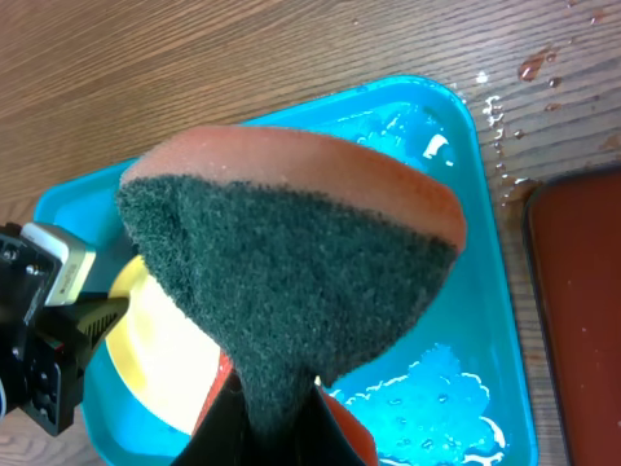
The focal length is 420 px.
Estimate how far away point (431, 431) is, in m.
0.31
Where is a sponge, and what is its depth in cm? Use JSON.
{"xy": [299, 234], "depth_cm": 6.4}
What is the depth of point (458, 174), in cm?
27.7
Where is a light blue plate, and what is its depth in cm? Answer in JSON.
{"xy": [436, 396], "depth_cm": 30.5}
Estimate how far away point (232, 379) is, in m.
0.09
